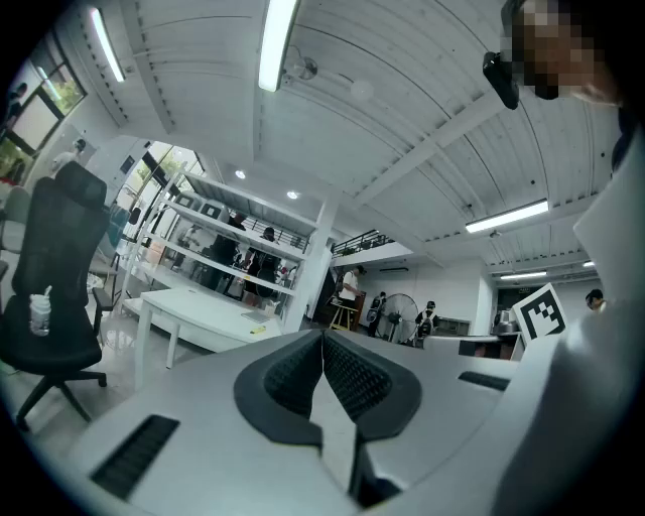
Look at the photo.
(1) Could you work out the distance between the knife at pixel (259,329) and the spot at pixel (284,126), in m? Digits only.
Solution: 2.45
(2) What's the range from the camera to the spot at pixel (423,163), in m? Digits only.
Solution: 1.64
(3) I want to know how far the spot at pixel (224,324) is from the camera. Measure in m. Digits only.
Solution: 0.73
(4) From where this photo was taken, how far away is the knife at pixel (259,329), in m? Digits only.
Solution: 0.85
